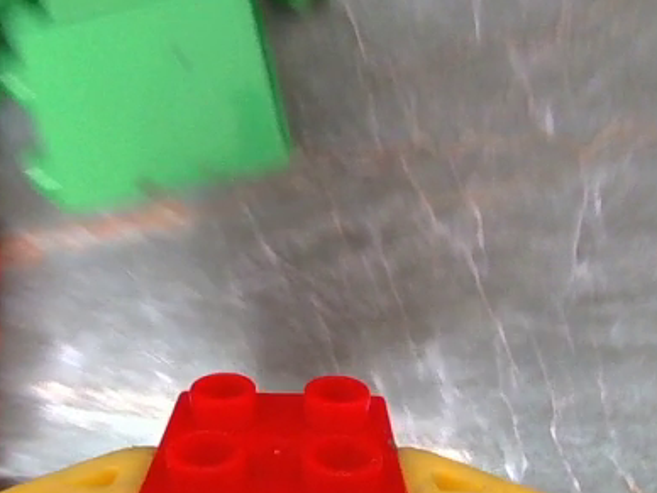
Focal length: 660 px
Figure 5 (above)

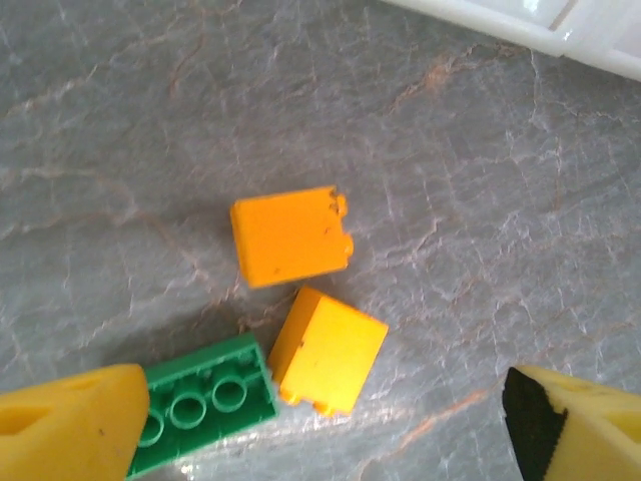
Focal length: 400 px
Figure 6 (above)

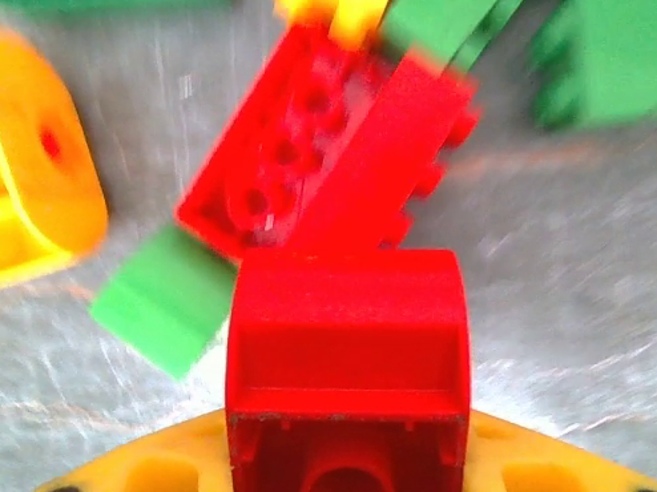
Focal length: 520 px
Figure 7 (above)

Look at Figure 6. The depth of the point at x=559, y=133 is 21.8 centimetres.
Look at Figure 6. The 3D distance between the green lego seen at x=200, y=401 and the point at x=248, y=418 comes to 2.0 centimetres.
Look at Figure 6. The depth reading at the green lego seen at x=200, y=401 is 14.9 centimetres.
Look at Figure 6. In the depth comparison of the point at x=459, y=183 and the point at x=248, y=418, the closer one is the point at x=248, y=418.
